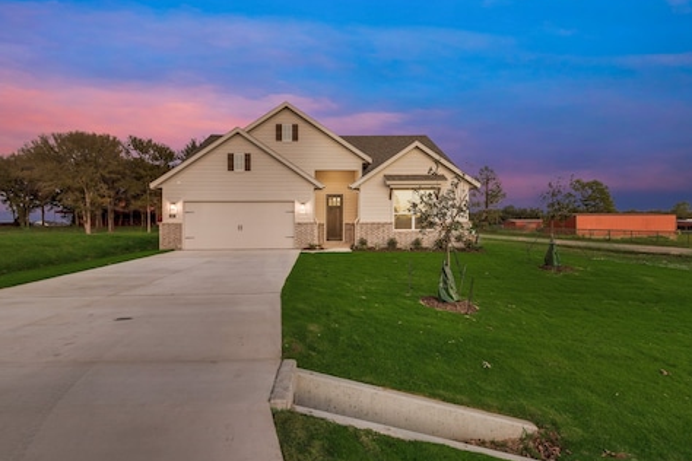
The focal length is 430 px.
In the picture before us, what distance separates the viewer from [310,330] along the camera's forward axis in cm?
756

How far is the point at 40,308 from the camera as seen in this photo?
28.1ft

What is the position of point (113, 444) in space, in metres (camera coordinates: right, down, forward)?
(-2.01, 1.83, 3.71)

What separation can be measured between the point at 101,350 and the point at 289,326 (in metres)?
2.92

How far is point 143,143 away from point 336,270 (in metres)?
47.4

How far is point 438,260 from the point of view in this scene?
19201 millimetres

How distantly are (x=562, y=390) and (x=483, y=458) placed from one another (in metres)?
3.32

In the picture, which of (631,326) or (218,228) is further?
(218,228)

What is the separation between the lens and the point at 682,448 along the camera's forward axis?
19.6 feet

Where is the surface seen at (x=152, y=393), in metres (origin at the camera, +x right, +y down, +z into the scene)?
(-2.13, 1.77, 4.71)

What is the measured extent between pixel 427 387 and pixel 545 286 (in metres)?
9.24

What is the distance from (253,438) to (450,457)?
6.00 ft

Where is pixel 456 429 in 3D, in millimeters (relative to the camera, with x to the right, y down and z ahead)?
(1363, 2473, 5588)

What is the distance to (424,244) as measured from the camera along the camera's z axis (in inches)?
910

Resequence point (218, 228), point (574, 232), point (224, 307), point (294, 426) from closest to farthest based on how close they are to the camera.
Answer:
point (294, 426), point (224, 307), point (218, 228), point (574, 232)

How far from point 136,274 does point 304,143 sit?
1355cm

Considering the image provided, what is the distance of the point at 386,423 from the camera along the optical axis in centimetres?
556

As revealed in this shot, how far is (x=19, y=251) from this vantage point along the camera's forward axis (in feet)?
62.4

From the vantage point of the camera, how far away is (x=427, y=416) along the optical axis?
559 centimetres

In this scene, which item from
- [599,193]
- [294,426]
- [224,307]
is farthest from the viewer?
[599,193]

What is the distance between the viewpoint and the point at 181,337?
6748 millimetres

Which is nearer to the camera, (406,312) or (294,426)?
(294,426)

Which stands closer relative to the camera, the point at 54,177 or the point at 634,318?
the point at 634,318
